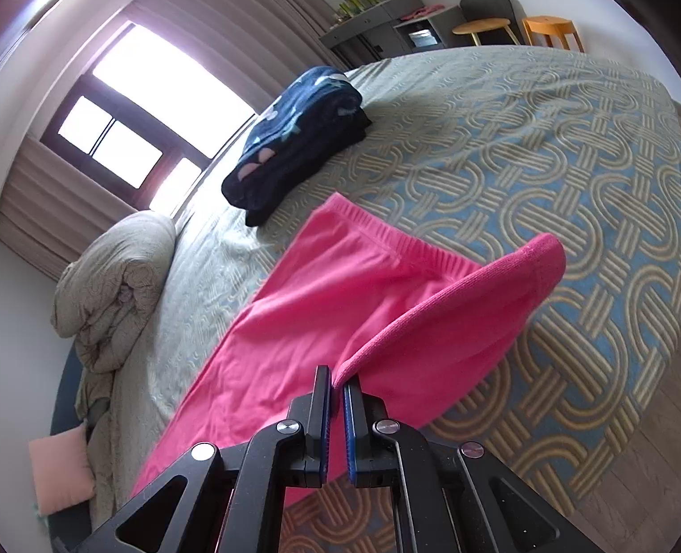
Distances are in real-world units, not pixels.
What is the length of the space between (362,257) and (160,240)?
983mm

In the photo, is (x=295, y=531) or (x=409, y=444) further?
(x=295, y=531)

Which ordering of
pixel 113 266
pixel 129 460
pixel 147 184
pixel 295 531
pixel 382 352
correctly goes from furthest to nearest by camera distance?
pixel 147 184, pixel 113 266, pixel 129 460, pixel 295 531, pixel 382 352

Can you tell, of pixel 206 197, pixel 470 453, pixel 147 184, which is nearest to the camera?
pixel 470 453

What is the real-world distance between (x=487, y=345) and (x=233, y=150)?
1.428 m

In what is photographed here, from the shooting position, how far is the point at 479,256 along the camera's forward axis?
18.4 cm

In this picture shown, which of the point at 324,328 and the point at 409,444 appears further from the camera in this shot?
the point at 324,328

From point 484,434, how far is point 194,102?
2682mm

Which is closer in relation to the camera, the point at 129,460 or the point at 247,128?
the point at 129,460

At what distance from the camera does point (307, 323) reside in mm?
252

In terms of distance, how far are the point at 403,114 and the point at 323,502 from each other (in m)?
0.480

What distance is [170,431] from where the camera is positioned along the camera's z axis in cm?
35.9

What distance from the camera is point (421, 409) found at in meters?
0.137

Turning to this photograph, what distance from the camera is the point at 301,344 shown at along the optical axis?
9.70 inches

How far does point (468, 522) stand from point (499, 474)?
0.015 meters

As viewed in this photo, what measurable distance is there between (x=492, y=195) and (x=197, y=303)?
530 millimetres

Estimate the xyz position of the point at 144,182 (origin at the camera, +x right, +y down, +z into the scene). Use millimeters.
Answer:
(-1713, -883, 1880)

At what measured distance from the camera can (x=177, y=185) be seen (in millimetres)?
2097

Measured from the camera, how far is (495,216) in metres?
0.190

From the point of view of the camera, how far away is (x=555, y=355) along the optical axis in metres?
0.120

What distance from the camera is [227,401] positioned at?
0.273 m

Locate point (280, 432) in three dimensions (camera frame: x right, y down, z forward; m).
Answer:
(-0.018, 0.045, 0.070)

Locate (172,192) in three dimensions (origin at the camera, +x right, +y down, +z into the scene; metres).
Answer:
(-1.523, -0.806, 2.099)
